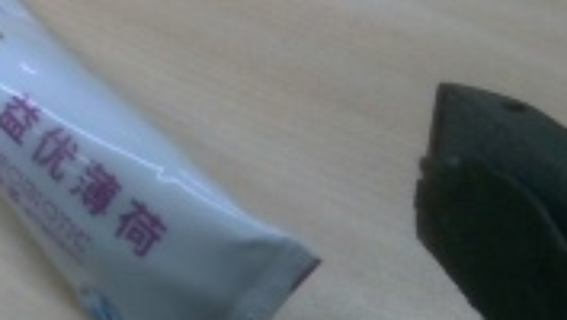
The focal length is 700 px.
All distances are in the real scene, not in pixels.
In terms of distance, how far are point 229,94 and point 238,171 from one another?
0.064ft

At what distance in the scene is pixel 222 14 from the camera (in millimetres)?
173

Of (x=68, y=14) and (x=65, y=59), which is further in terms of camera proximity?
(x=68, y=14)

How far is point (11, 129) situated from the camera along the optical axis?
0.119 m

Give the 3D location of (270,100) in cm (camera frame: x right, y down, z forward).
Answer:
(-0.3, -1.4, 16.3)

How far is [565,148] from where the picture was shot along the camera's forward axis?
83 millimetres

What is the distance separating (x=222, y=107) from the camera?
161 millimetres

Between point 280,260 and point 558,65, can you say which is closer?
point 280,260

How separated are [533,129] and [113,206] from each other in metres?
0.064

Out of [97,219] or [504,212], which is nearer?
[504,212]

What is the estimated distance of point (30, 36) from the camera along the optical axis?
0.140 metres

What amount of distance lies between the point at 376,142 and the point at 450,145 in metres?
0.066

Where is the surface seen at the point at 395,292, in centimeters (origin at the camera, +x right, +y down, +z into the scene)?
(2.0, 2.5, 14.6)

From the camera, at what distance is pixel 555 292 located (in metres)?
0.080

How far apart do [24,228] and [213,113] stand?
0.049 meters

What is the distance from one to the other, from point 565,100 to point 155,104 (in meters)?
0.091

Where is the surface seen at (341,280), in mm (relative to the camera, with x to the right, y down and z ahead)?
(10, 23, 146)

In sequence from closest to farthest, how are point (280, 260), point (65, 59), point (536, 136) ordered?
1. point (536, 136)
2. point (280, 260)
3. point (65, 59)

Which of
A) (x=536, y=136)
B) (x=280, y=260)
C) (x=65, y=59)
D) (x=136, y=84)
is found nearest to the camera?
(x=536, y=136)

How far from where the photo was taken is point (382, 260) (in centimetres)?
14.9

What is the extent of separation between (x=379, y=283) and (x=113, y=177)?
2.34 inches

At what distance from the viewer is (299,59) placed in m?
0.169

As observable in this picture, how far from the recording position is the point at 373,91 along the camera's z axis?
0.167 metres
